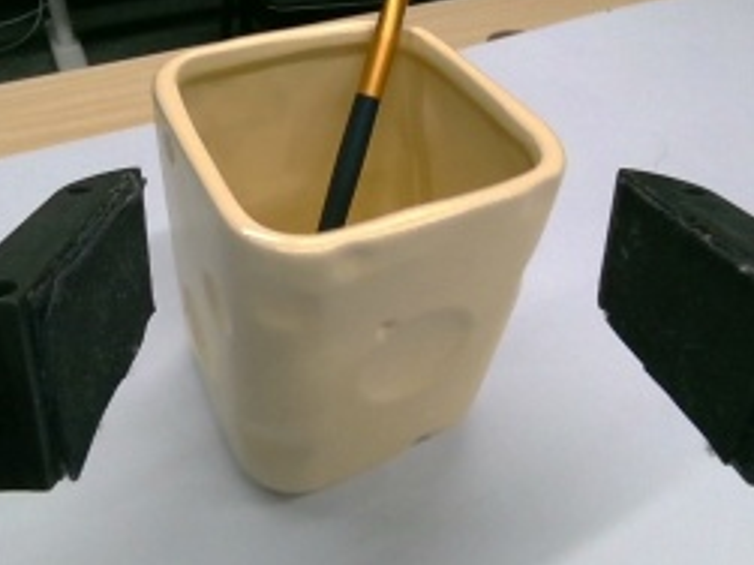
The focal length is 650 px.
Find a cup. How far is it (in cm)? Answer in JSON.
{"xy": [361, 302], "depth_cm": 13.5}
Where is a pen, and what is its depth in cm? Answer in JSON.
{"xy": [370, 103], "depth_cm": 19.0}
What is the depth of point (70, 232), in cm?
8.2
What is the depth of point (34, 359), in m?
0.07
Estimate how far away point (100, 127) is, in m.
0.36
